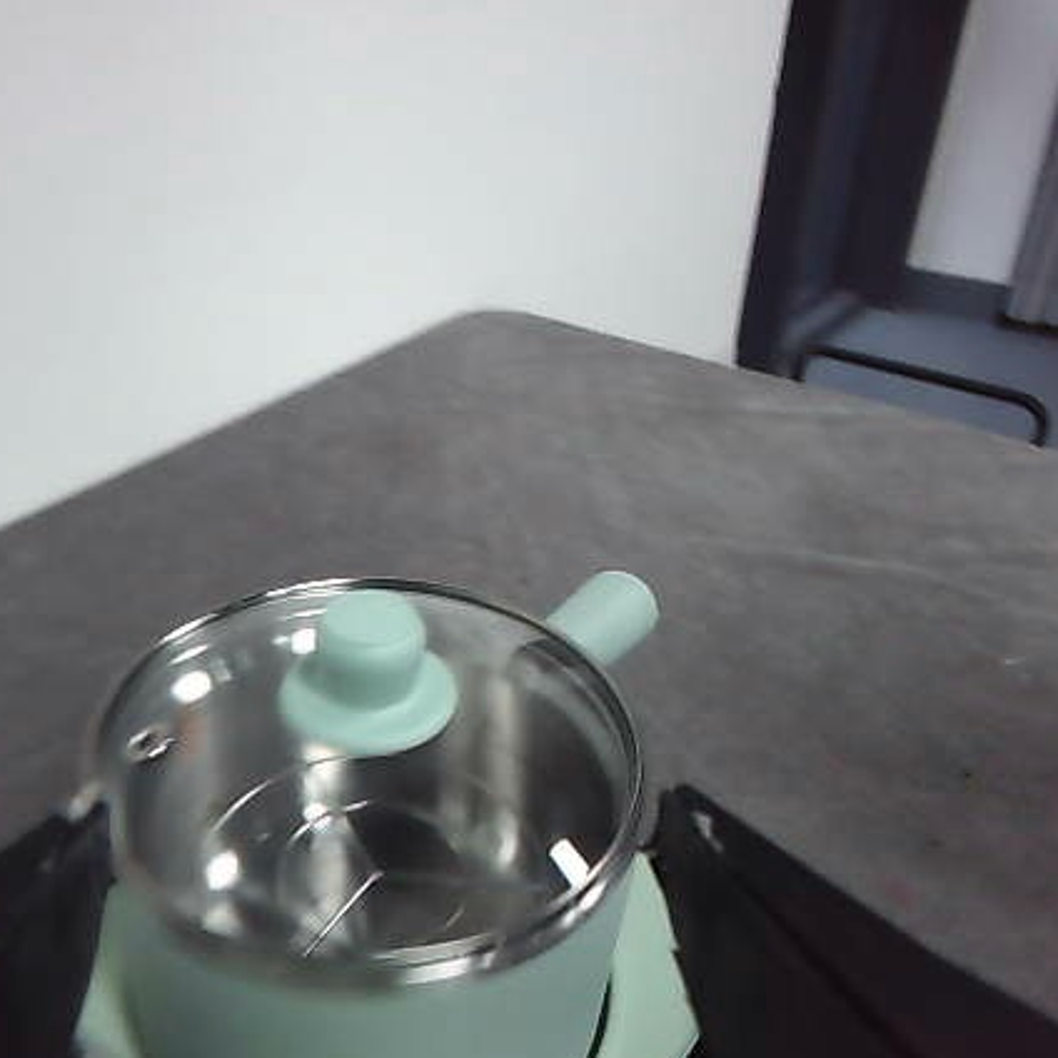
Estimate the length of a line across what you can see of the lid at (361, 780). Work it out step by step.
Physical size ≈ 14.9 cm
Edges: (104, 788), (640, 772)
Size in the image = √((640 − 104)² + (788 − 772)²) = 536 px
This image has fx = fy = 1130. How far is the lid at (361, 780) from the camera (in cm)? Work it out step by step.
Depth = focal length × physical size ÷ size in the image = 1130 × 14.9 ÷ 536 = 31.4 cm
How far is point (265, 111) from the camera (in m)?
0.767
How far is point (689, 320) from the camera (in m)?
1.445
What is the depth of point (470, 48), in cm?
91.2
